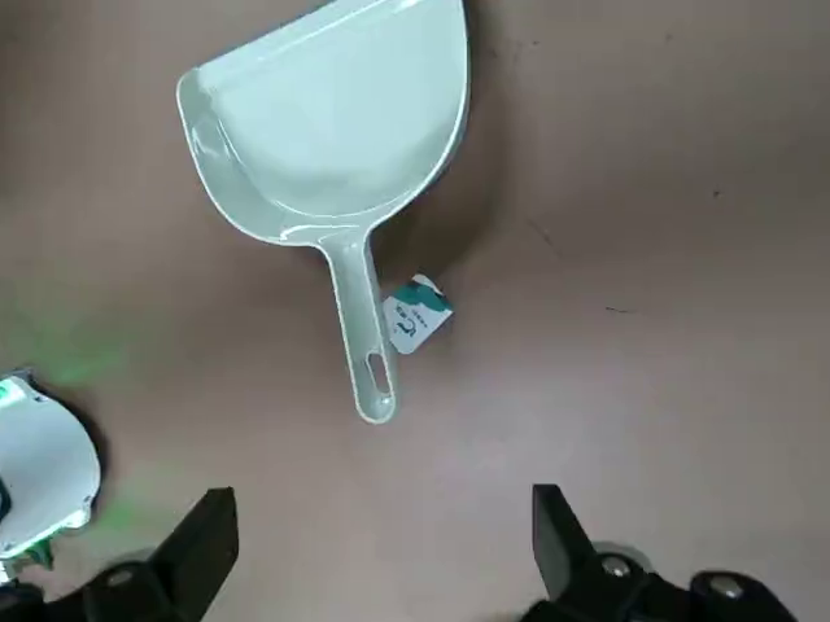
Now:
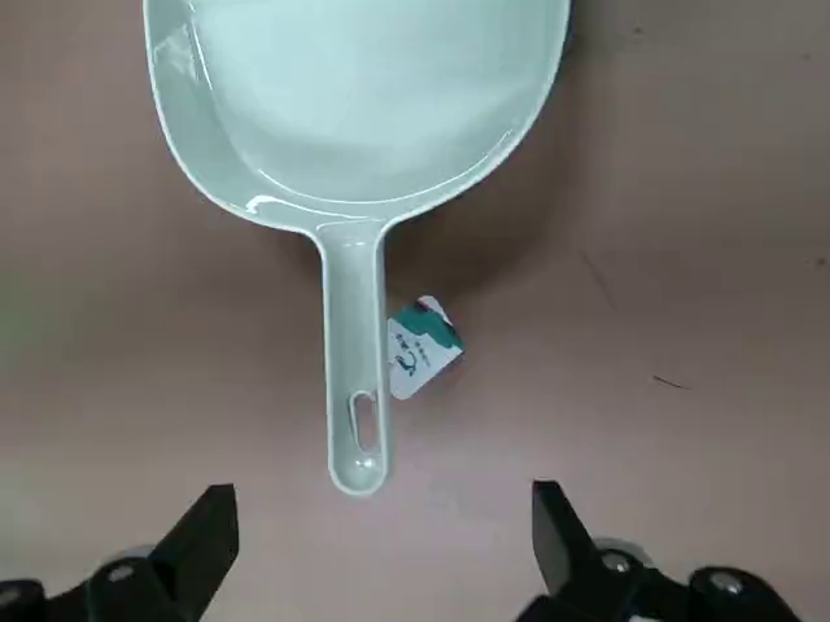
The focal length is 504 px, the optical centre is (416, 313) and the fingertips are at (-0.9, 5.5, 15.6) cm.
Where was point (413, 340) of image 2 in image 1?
[410, 309]
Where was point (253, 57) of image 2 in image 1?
[260, 123]
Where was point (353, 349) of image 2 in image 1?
[360, 322]
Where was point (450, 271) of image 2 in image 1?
[432, 251]
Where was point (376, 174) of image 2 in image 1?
[361, 190]
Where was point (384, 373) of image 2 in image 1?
[385, 336]
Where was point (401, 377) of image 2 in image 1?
[403, 338]
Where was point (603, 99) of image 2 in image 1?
[521, 96]
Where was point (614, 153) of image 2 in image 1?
[538, 136]
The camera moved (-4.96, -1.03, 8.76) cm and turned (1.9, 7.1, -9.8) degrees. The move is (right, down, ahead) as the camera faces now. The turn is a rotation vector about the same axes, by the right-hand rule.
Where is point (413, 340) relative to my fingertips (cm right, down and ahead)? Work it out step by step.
Same point in image 1: (410, 309)
Lens distortion: small
Without the rotation = (410, 309) rotated by (-1.9, -7.1, 9.8) degrees = (347, 319)
Parallax in x = 347 - 413 = -66 px
Pixels from centre = 347 - 416 = -69 px
Depth = (focal length · move right - pixels from centre · move ahead) / parallax = (504 · (-4.96) - (-69) · 8.76) / (-66) = (-2499.84 - (-604.44)) / (-66) = -1895.4 / (-66) = 28.7 cm
Right of the camera = (x - centre x) · depth / focal length = (413 - 416) · 28.7 / 504 = -0.2 cm
Down from the camera = (y - centre y) · depth / focal length = (340 - 313) · 28.7 / 504 = 1.5 cm
Offset = (right, down, depth) - fingertips = (-0.2, 1.5, 28.7) - (-0.9, 5.5, 15.6) = (0.7, -4.0, 13.1) cm
If I closed now, would that point be between the fingertips? no
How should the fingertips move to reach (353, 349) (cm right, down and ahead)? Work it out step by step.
Same point in image 1: (360, 322)
Lens distortion: small
Without the rotation = (360, 322) rotated by (-1.9, -7.1, 9.8) degrees = (294, 324)
Parallax in x = 294 - 353 = -59 px
Pixels from centre = 294 - 416 = -122 px
Depth = (focal length · move right - pixels from centre · move ahead) / parallax = (504 · (-4.96) - (-122) · 8.76) / (-59) = (-2499.84 - (-1068.72)) / (-59) = -1431.12 / (-59) = 24.3 cm
Right of the camera = (x - centre x) · depth / focal length = (353 - 416) · 24.3 / 504 = -3.0 cm
Down from the camera = (y - centre y) · depth / focal length = (349 - 313) · 24.3 / 504 = 1.7 cm
Offset = (right, down, depth) - fingertips = (-3.0, 1.7, 24.3) - (-0.9, 5.5, 15.6) = (-2.1, -3.8, 8.7) cm
If I closed now, would that point be between the fingertips? no
